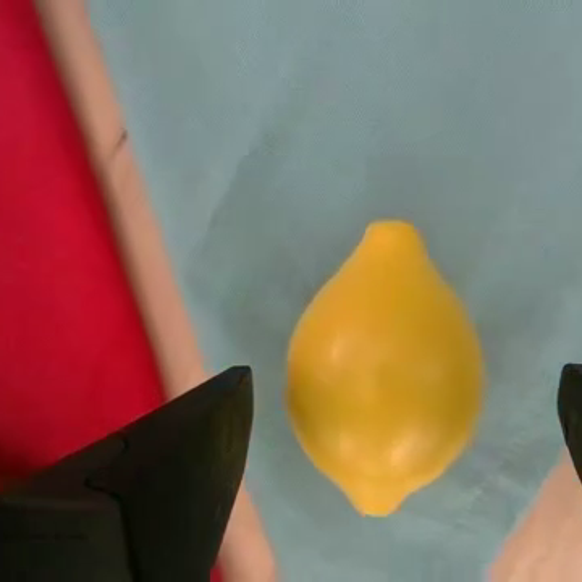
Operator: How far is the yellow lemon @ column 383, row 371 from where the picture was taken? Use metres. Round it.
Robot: 0.10 m
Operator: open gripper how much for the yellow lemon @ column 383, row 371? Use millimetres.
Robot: 45 mm
